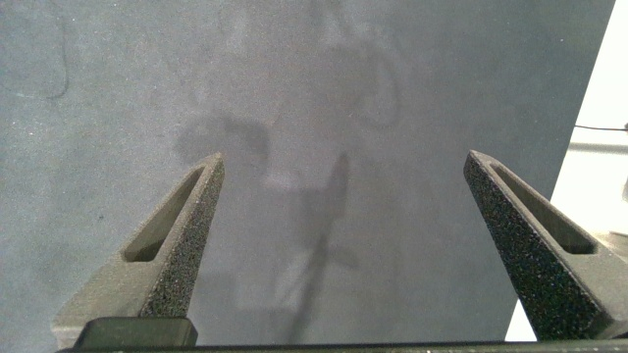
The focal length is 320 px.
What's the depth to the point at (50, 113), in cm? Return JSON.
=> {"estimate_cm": 20}
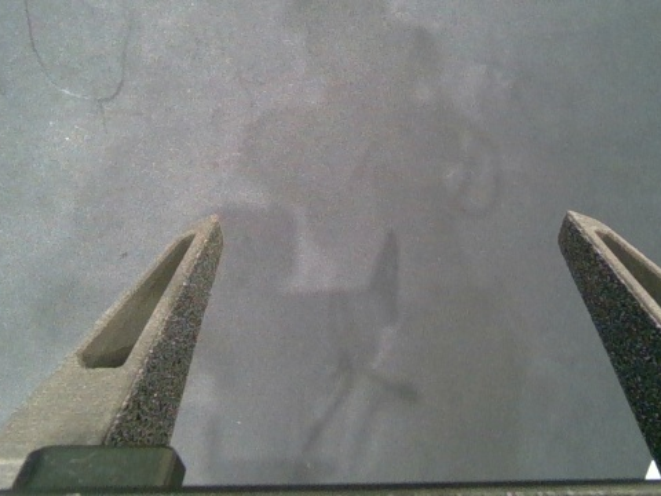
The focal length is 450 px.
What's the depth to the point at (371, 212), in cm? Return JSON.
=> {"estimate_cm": 28}
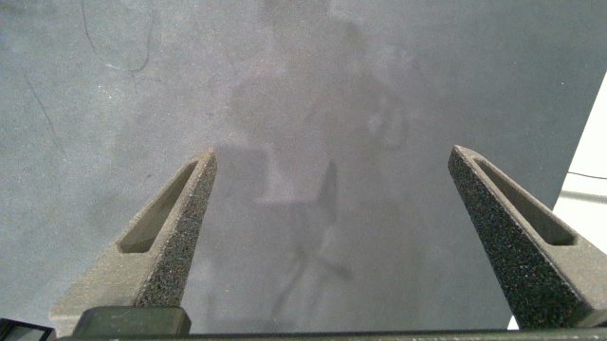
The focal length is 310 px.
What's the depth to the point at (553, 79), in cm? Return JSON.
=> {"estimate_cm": 33}
